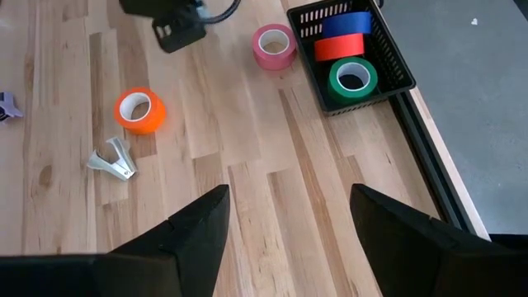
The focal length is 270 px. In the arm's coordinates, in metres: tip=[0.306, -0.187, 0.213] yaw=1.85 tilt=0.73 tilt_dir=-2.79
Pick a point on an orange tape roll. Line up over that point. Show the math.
Orange tape roll: at (143, 124)
Going straight down, the gripper lands at: (289, 231)
Gap right in the image: about -0.184 m
Gap up in the image: about 0.130 m
Image right, in the arm's axes = (cos(yaw), sin(yaw)) = (cos(1.85), sin(1.85)) = (-0.276, 0.961)
Image up, in the arm's axes = (-sin(yaw), cos(yaw)) = (-0.961, -0.276)
Move = gap right * image right + gap up * image up = -0.184 * (-0.276, 0.961) + 0.130 * (-0.961, -0.276) = (-0.074, -0.213) m
Goal = tip + move = (0.306, -0.187) + (-0.074, -0.213) = (0.232, -0.400) m
Distance to move = sqrt((-0.074)^2 + (-0.213)^2) = 0.225 m
Lined up before moving (within 0.02 m)? 0.225 >= 0.02, so no
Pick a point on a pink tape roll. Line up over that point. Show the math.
Pink tape roll: at (274, 33)
Going straight down, the gripper lands at: (289, 231)
Gap right in the image: about -0.015 m
Gap up in the image: about 0.268 m
Image right, in the arm's axes = (cos(yaw), sin(yaw)) = (cos(1.85), sin(1.85)) = (-0.276, 0.961)
Image up, in the arm's axes = (-sin(yaw), cos(yaw)) = (-0.961, -0.276)
Move = gap right * image right + gap up * image up = -0.015 * (-0.276, 0.961) + 0.268 * (-0.961, -0.276) = (-0.253, -0.088) m
Goal = tip + move = (0.306, -0.187) + (-0.253, -0.088) = (0.053, -0.275) m
Distance to move = sqrt((-0.253)^2 + (-0.088)^2) = 0.268 m
Lined up before moving (within 0.02 m)? 0.268 >= 0.02, so no
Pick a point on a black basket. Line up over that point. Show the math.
Black basket: at (397, 82)
Going straight down, the gripper lands at: (289, 231)
Gap right in the image: about 0.138 m
Gap up in the image: about 0.173 m
Image right, in the arm's axes = (cos(yaw), sin(yaw)) = (cos(1.85), sin(1.85)) = (-0.276, 0.961)
Image up, in the arm's axes = (-sin(yaw), cos(yaw)) = (-0.961, -0.276)
Move = gap right * image right + gap up * image up = 0.138 * (-0.276, 0.961) + 0.173 * (-0.961, -0.276) = (-0.204, 0.085) m
Goal = tip + move = (0.306, -0.187) + (-0.204, 0.085) = (0.102, -0.102) m
Distance to move = sqrt((-0.204)^2 + 0.085^2) = 0.221 m
Lined up before moving (within 0.02 m)? 0.221 >= 0.02, so no
